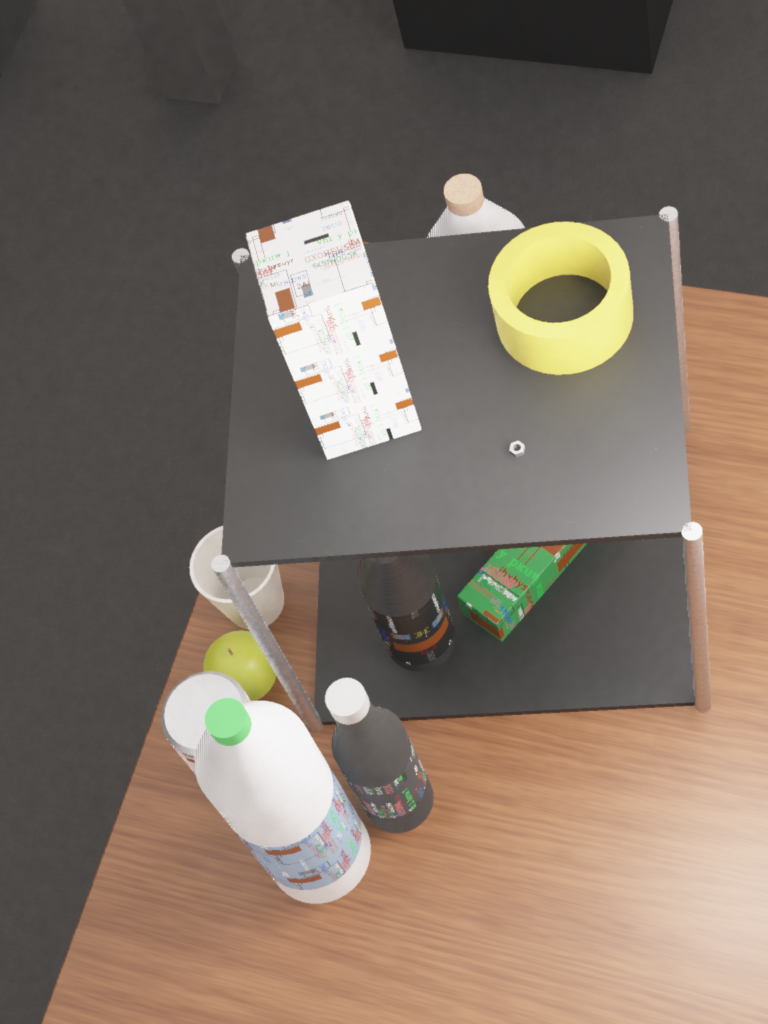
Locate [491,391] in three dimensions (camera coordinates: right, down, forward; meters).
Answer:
(0.079, -0.088, 1.315)

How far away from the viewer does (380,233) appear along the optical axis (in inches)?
105.23

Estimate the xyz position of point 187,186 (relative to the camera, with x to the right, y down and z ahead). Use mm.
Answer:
(-305, -505, 2783)

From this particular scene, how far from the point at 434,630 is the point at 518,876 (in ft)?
0.703

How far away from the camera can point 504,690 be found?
1.543m

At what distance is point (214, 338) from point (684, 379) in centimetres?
120.4

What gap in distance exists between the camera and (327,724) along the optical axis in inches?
61.61

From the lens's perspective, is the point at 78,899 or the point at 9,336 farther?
the point at 9,336

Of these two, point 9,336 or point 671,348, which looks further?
point 9,336

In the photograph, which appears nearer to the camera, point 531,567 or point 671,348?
point 671,348

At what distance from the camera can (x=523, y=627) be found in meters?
1.567

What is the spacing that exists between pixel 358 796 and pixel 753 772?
32.7 cm

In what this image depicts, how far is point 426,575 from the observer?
1.450m

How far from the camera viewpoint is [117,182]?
2812mm

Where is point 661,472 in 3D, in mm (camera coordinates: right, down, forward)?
(195, -28, 1259)

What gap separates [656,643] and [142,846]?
1.560ft

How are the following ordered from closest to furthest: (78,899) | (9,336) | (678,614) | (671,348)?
1. (671,348)
2. (678,614)
3. (78,899)
4. (9,336)

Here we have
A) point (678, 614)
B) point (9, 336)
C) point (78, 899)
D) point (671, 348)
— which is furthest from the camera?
point (9, 336)

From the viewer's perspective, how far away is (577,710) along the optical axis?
5.011 feet

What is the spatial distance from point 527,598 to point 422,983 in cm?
33.7

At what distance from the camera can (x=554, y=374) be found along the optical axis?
1.312 metres

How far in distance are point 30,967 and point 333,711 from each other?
1.087m

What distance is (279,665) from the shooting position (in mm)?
1435
